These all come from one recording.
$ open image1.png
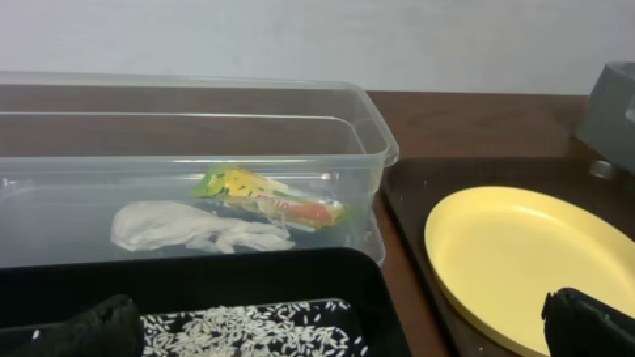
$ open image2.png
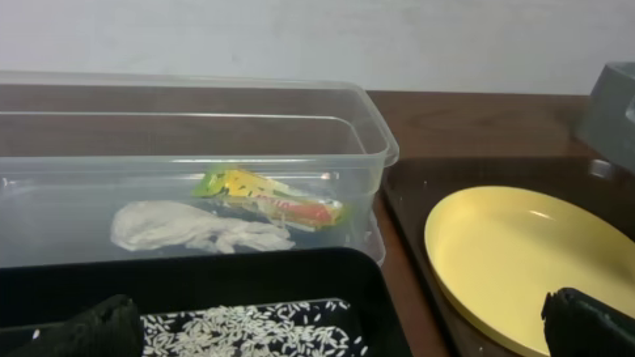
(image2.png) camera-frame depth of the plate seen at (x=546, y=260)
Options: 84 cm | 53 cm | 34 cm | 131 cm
34 cm
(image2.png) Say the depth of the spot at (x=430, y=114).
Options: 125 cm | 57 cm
57 cm
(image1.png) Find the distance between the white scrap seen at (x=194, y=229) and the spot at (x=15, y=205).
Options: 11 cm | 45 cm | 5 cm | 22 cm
11 cm
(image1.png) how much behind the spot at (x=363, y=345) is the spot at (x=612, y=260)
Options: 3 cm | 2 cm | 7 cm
7 cm
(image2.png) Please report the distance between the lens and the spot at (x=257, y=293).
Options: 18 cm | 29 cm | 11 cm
29 cm
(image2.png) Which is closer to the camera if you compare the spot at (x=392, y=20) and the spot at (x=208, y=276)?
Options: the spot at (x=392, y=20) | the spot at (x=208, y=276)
the spot at (x=208, y=276)
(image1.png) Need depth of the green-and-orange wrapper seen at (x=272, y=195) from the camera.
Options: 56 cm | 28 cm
28 cm
